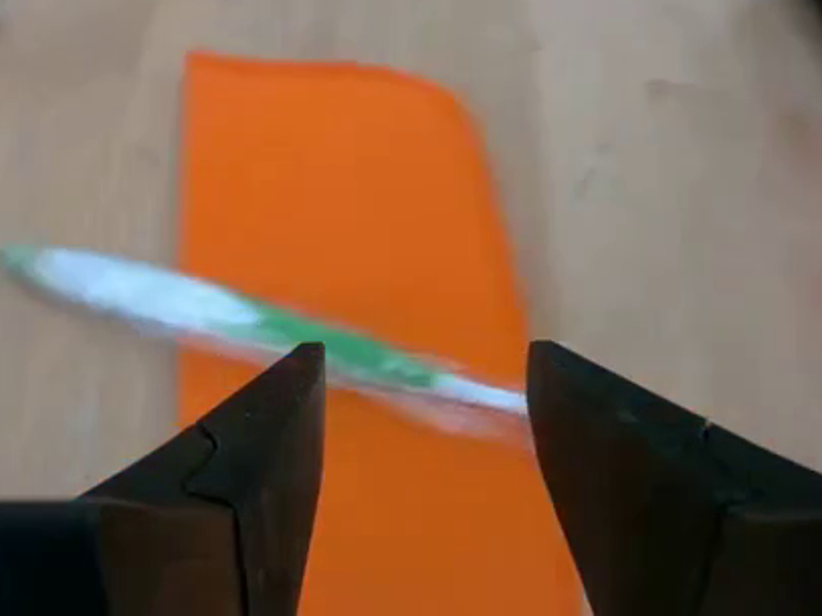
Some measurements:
gripper tip distance to the orange sheet at <342, 221> ... 9.5 centimeters
